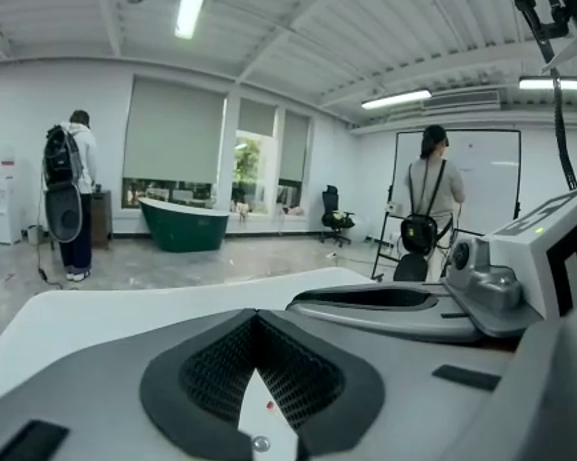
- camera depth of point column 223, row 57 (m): 2.32
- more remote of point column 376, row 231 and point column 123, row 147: point column 376, row 231
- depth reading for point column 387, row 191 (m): 4.33
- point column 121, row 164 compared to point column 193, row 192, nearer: point column 121, row 164
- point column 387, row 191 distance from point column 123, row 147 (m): 5.11
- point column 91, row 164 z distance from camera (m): 1.11
